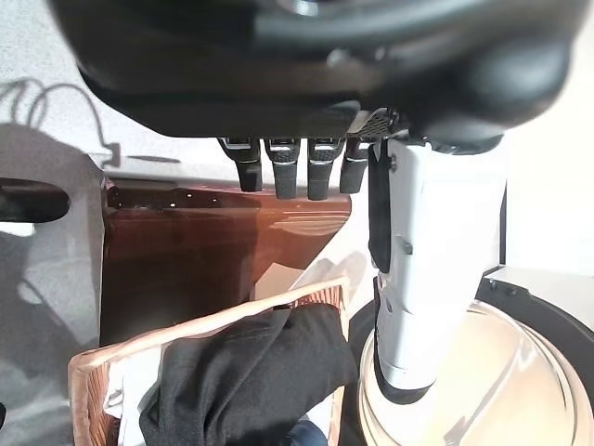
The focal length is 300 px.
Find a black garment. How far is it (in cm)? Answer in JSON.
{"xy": [236, 387], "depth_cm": 20.5}
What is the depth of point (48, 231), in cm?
45.4
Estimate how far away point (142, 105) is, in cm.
6.0
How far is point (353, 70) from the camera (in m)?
0.051
